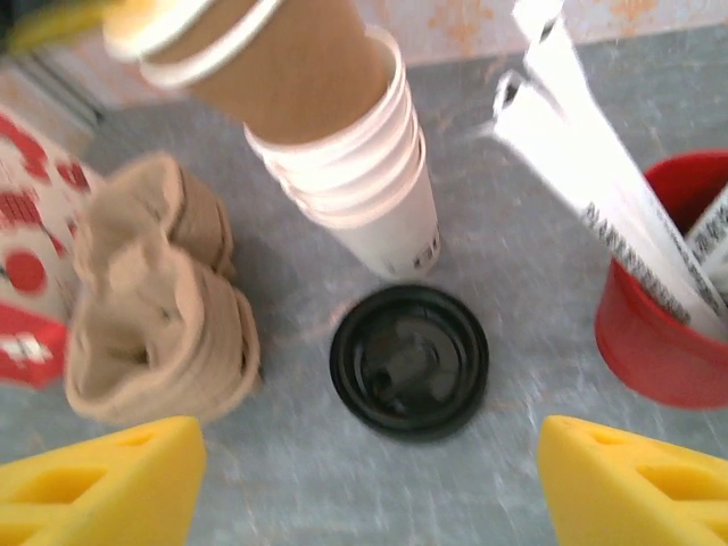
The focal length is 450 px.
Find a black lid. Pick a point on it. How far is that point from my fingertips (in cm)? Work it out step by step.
Where the fingertips would meet: at (370, 436), depth ≈ 9.3 cm
Black lid: at (410, 358), depth ≈ 27.0 cm
Ahead = object depth - fingertip depth = 27.0 - 9.3 = 17.7 cm
Right of the fingertips ≈ 2.5 cm
Down from the fingertips ≈ 1.9 cm
Total distance = √(ahead² + right² + down²) = √(17.7² + 2.5² + 1.9²) = 18.0 cm
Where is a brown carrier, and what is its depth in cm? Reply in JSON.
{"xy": [159, 307], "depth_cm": 32.4}
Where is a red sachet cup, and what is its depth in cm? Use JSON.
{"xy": [666, 341], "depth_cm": 18.9}
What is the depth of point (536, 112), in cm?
14.9
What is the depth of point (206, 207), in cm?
36.0
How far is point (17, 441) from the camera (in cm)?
41.8
